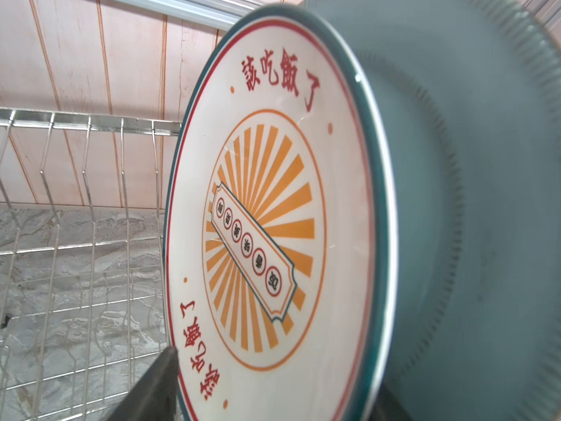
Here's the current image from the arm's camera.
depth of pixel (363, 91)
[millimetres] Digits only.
71
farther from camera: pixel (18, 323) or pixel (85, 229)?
pixel (85, 229)
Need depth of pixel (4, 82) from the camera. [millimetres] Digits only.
321
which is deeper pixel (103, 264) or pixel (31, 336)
pixel (103, 264)
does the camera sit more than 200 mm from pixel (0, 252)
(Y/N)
Y.
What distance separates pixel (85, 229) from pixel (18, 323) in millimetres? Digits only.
161
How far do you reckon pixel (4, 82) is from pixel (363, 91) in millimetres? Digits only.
479
